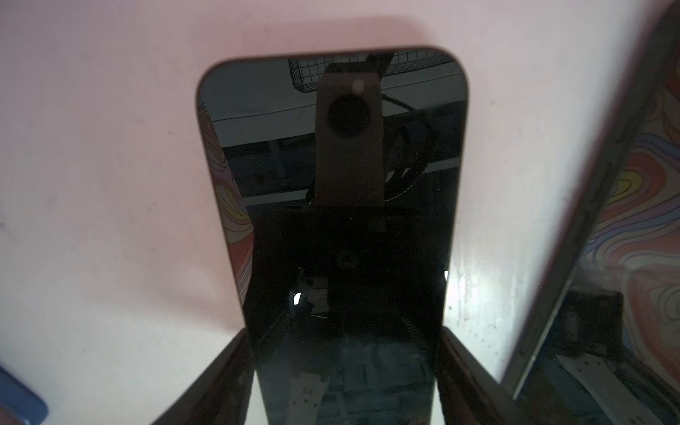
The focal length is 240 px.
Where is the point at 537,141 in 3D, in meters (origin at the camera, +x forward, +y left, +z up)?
(0.071, -0.059, 0.019)

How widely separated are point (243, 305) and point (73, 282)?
0.070 metres

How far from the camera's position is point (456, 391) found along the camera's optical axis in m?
0.074

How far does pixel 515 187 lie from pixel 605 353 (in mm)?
73

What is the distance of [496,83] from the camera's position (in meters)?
0.066

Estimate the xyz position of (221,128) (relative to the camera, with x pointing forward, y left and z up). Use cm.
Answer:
(7.0, 3.5, 2.2)

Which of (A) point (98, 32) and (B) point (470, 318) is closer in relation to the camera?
(A) point (98, 32)

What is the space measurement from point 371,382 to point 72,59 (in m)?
0.142

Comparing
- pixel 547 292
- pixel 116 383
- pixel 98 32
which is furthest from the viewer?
pixel 116 383

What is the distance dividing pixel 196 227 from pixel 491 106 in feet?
0.333

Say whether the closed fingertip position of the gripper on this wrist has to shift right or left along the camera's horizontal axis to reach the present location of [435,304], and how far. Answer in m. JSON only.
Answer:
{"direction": "right", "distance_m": 0.034}

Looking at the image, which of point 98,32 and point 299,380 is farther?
point 299,380

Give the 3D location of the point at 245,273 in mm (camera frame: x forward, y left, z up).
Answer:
(84, 34, -21)

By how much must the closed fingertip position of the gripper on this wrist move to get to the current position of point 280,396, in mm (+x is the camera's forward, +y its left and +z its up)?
(4, 26, -23)

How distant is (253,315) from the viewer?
8.8 centimetres

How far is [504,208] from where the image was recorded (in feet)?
0.257

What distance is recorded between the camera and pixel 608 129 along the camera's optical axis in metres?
0.069

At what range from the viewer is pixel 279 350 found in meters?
0.092

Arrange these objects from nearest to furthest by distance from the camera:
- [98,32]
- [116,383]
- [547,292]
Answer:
[98,32], [547,292], [116,383]

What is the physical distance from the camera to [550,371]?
0.093 m

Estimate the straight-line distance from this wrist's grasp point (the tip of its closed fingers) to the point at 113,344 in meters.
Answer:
0.100

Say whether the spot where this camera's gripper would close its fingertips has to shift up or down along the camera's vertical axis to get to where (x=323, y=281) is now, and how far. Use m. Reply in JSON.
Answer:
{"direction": "up", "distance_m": 0.027}

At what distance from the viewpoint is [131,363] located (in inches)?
4.19

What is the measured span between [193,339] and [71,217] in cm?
6.2

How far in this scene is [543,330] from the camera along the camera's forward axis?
9.0cm

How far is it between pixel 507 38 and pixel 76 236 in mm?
152

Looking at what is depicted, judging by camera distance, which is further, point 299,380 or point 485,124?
point 299,380
